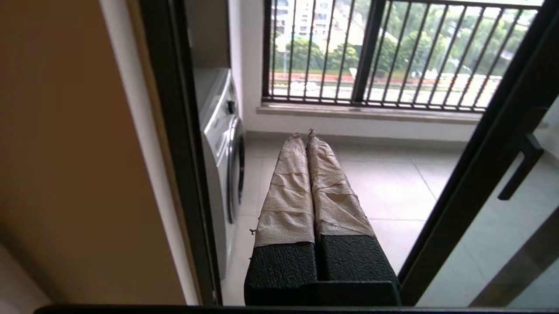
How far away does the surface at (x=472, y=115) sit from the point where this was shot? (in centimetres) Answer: 253.2 cm
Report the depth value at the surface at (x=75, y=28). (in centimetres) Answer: 30.4 cm
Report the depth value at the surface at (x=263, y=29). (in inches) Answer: 85.5 in
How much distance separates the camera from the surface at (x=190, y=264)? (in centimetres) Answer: 76.7 cm
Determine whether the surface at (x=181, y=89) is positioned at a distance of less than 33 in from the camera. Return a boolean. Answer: true
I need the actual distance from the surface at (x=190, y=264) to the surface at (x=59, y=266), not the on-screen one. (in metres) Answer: 0.288 m
